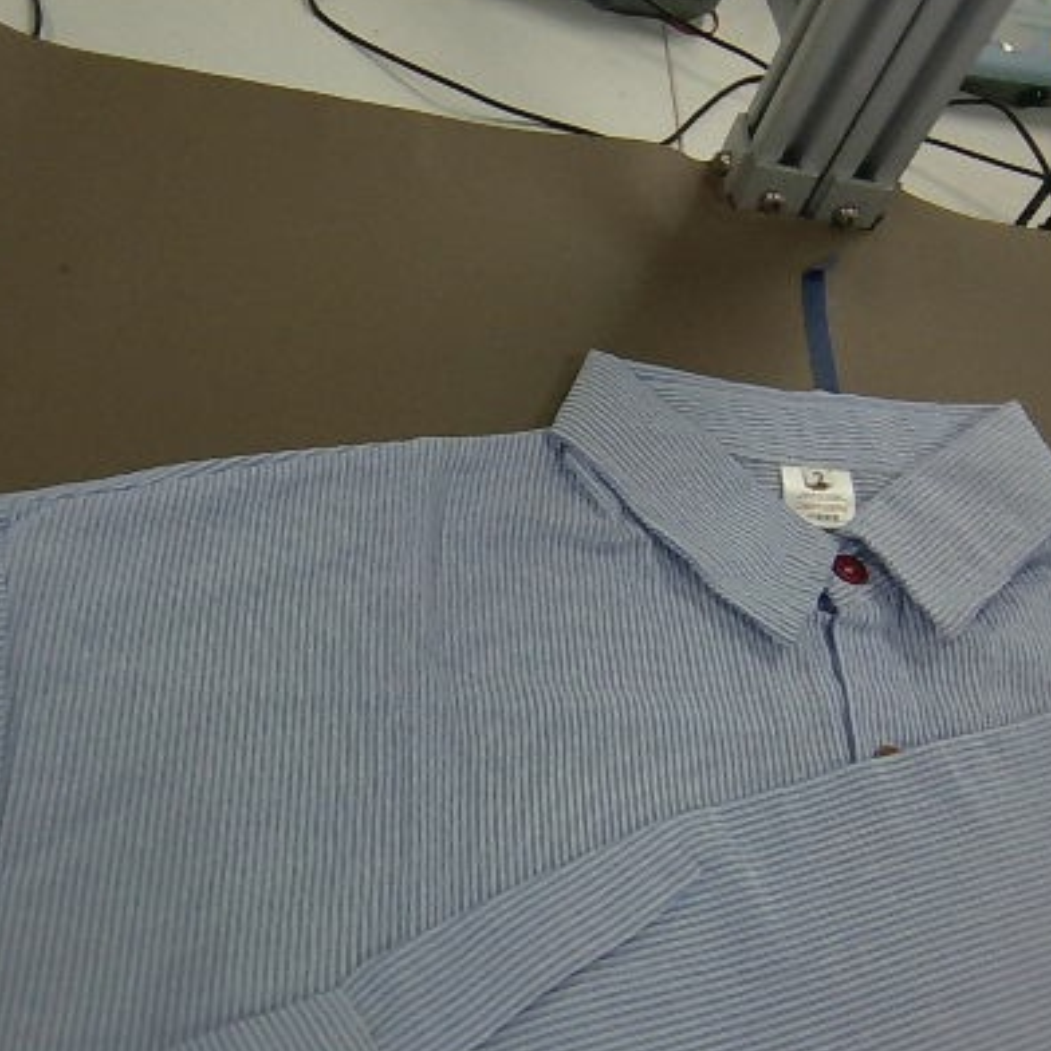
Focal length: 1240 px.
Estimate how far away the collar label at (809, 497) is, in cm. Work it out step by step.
Actual size ~ 2.6 cm
Edge pixels: (784, 497), (853, 497)
Size in pixels = 853 - 784 = 69 px
Distance = focal length * actual size / size in pixels = 1240 * 2.6 / 69 = 46.7 cm
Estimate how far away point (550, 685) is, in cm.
37.0
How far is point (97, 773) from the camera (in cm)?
32.6
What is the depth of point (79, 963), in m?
0.300
